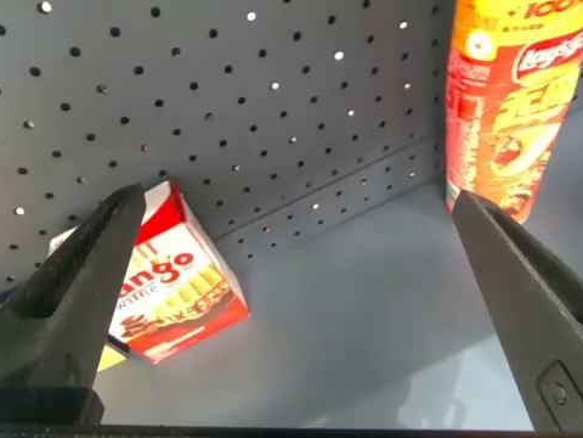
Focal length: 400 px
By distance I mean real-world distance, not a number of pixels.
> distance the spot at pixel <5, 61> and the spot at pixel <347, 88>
Around 21.7 cm
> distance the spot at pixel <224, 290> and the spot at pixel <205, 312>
Around 2.8 cm
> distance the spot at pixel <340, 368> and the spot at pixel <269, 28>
Around 24.8 cm
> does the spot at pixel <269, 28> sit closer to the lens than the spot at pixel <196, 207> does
Yes
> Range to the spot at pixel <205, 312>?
Around 33.1 cm
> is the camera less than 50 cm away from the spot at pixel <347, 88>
Yes
